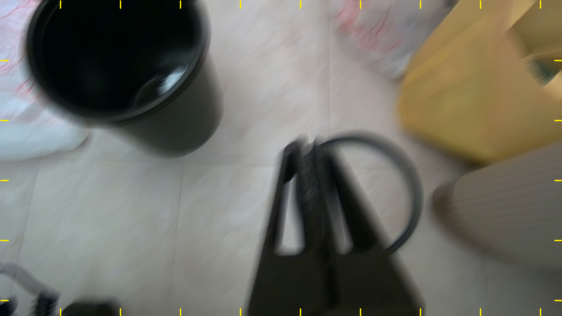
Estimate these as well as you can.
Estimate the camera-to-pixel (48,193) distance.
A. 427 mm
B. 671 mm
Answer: B.
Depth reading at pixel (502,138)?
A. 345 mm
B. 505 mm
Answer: B.
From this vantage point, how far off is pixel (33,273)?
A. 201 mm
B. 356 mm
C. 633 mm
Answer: C.
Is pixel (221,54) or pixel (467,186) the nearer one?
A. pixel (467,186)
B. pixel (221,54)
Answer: A.
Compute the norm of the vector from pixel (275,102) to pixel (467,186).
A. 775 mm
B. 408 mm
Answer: B.
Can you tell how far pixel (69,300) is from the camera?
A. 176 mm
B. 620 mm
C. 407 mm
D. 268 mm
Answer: B.
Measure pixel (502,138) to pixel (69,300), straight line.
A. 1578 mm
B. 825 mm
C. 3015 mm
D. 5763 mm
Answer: B.
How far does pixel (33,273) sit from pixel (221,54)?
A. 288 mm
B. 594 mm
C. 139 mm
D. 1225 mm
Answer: B.
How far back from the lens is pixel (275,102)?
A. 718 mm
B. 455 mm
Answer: A.
